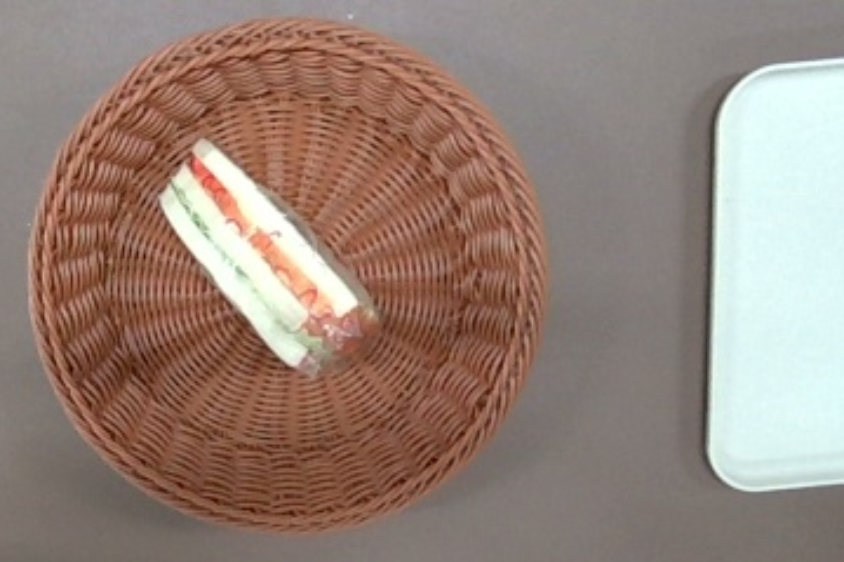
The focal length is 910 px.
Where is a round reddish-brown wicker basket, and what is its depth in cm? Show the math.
Position in the image: (403, 175)
Endpoints: (31, 275), (546, 275)
Size in the image = 546 - 31 = 515 px
Real size ~ 28.8 cm
Depth = focal length * real size / size in the image = 910 * 28.8 / 515 = 50.9 cm
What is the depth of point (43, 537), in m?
0.616
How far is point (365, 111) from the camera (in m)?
0.526
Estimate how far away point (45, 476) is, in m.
0.604
